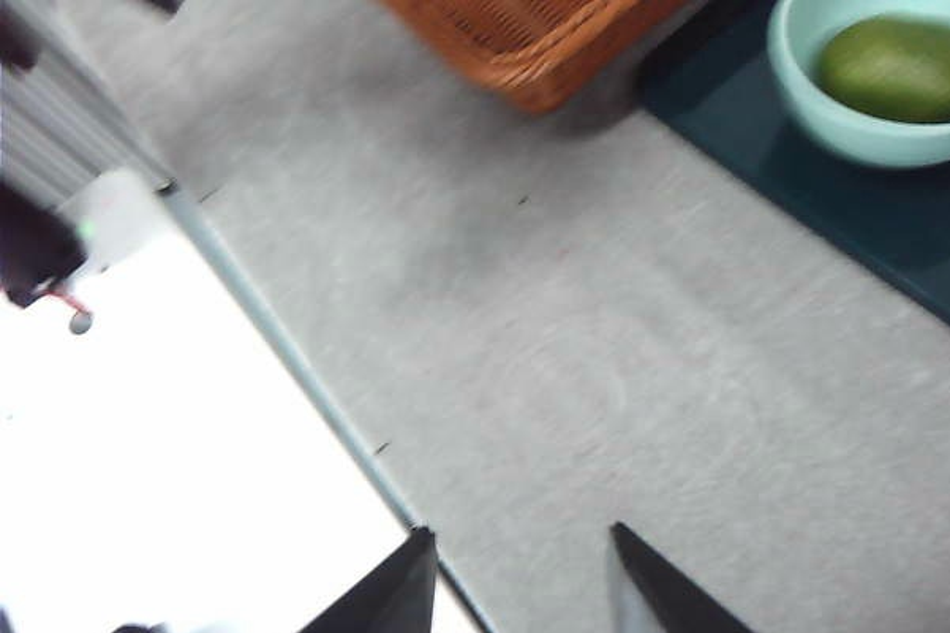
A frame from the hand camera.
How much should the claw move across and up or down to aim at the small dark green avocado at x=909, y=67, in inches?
right: 6.6 inches, then up: 3.4 inches
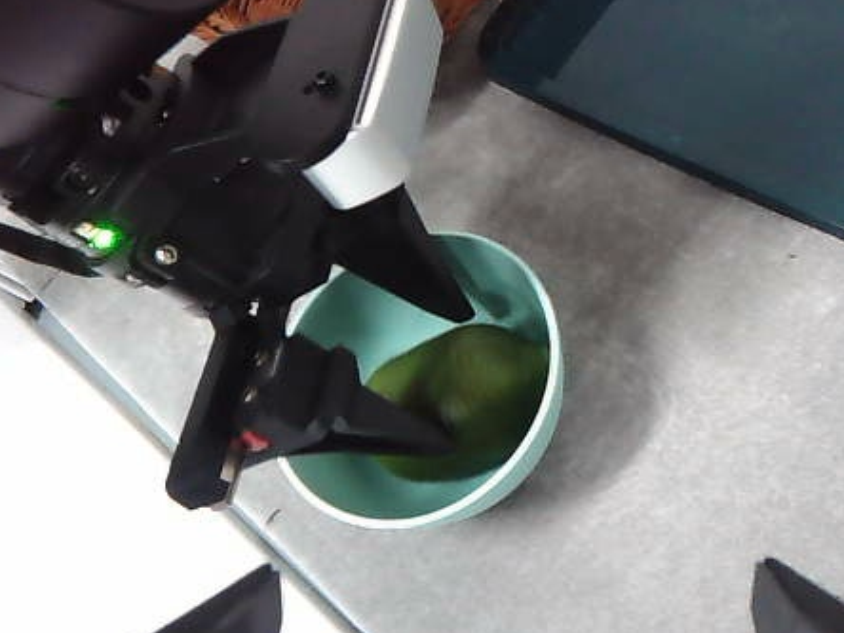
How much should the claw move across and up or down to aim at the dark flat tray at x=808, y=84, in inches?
right: 4.9 inches, then up: 2.3 inches
